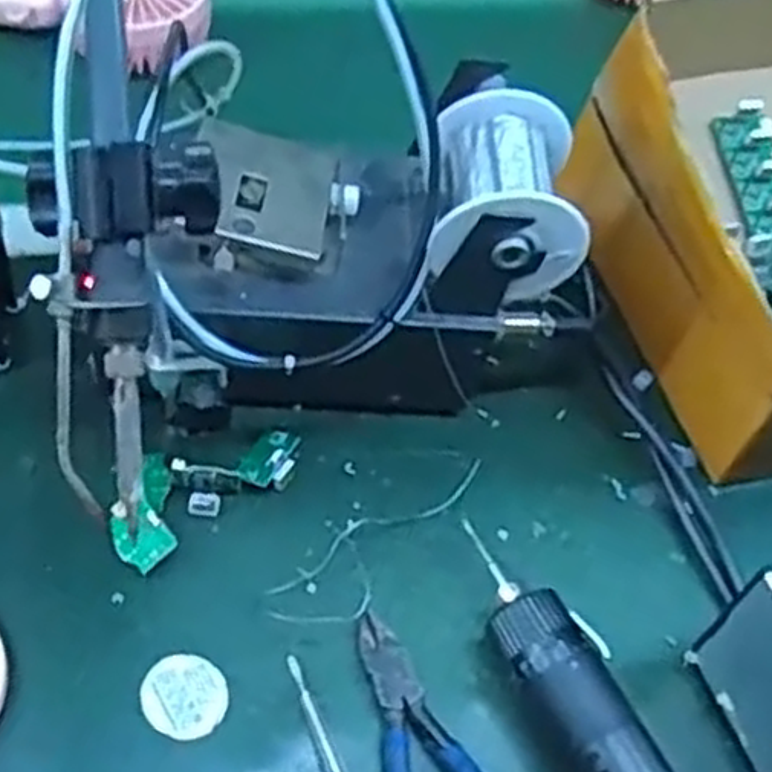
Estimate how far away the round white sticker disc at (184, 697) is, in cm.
43.4
